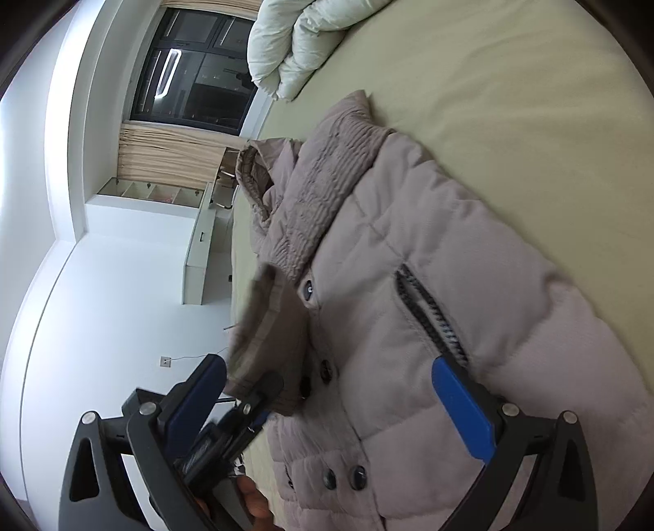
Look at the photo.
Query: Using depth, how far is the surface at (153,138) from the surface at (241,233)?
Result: 226.5 cm
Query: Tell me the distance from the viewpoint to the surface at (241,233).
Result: 107.0 cm
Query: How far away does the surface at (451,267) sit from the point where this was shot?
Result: 13.2 cm
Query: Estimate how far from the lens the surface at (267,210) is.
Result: 54.0 cm
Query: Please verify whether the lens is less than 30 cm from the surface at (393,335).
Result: yep
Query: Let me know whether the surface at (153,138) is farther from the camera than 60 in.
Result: yep
